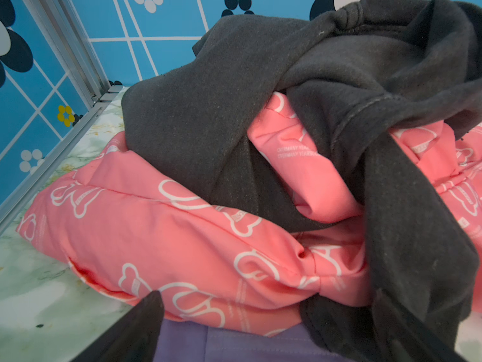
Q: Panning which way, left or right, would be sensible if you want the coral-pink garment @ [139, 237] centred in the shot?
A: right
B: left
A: B
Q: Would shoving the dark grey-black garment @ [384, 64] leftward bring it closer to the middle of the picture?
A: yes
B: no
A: A
